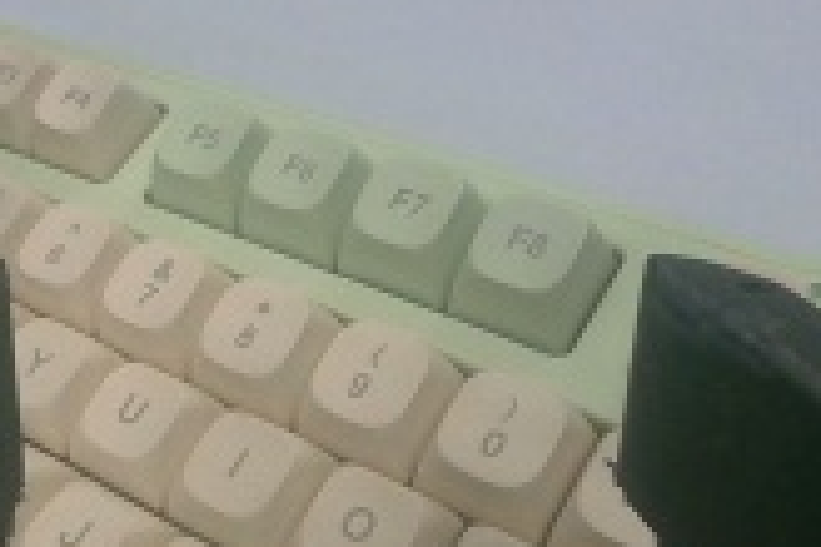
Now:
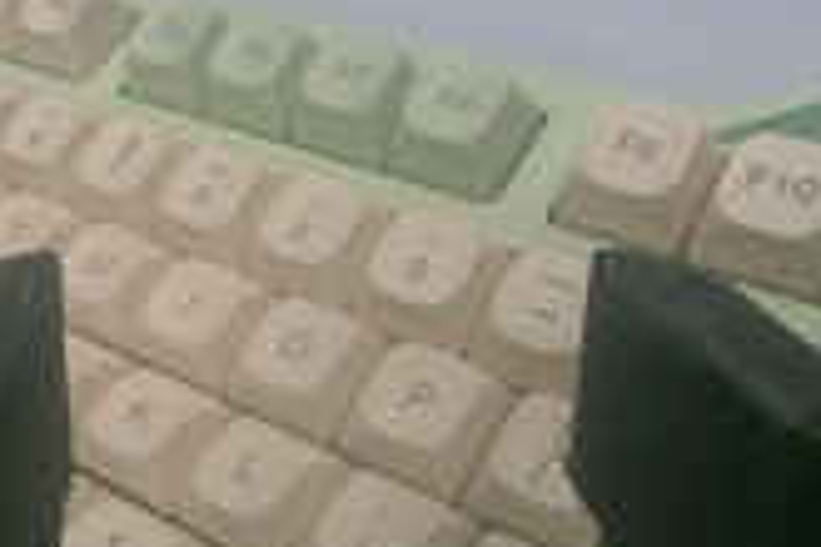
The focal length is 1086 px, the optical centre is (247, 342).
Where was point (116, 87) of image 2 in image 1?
[141, 191]
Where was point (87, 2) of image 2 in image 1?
[109, 98]
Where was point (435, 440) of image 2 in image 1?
out of view
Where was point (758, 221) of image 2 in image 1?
out of view
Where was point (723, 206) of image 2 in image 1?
out of view
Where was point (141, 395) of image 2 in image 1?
out of view
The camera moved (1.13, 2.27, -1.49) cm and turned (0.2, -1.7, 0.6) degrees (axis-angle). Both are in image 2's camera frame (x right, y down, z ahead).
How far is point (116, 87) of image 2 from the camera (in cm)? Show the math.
Same point in image 1: (141, 191)
Lens distortion: small
With the camera's turn undone = (141, 191) rotated by (-0.2, 1.7, -0.6) degrees = (172, 196)
Shift in y = 196 − 87 = 109 px
Pixels from centre = 196 − 342 = -146 px
Depth = (focal length × move down − pixels from centre × move ahead) ÷ shift = (1086 × 2.27 − (-146) × (-1.49)) ÷ 109 = (2465.22 − 217.54) ÷ 109 = 2247.68 ÷ 109 = 20.6 cm
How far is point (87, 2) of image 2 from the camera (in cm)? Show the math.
Same point in image 1: (109, 98)
Lens distortion: small
With the camera's turn undone = (109, 98) rotated by (-0.2, 1.7, -0.6) degrees = (139, 104)
Shift in y = 104 − 2 = 102 px
Pixels from centre = 104 − 342 = -238 px
Depth = (focal length × move down − pixels from centre × move ahead) ÷ shift = (1086 × 2.27 − (-238) × (-1.49)) ÷ 102 = (2465.22 − 354.62) ÷ 102 = 2110.6 ÷ 102 = 20.7 cm
